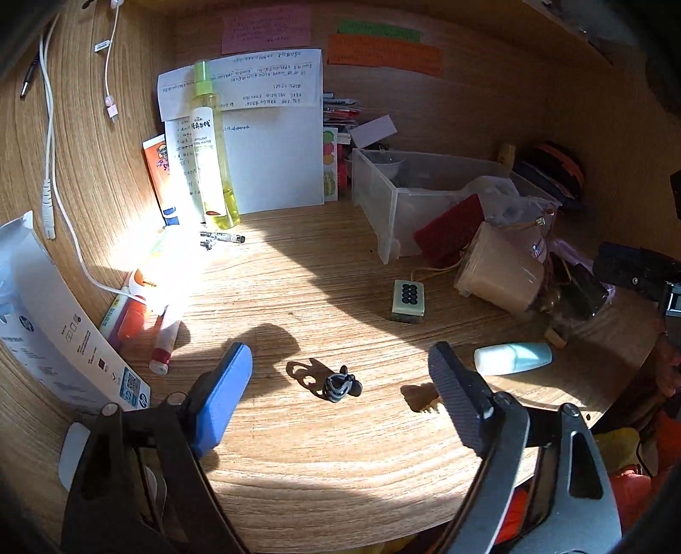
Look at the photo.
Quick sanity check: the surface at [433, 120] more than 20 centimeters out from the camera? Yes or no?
Yes
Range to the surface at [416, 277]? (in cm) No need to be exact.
24 centimeters
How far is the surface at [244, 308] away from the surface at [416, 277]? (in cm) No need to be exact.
16 centimeters
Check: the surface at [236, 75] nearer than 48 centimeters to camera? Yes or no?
Yes
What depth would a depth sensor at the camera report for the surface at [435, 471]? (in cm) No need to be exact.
11 centimeters
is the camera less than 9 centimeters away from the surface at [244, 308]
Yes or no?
No
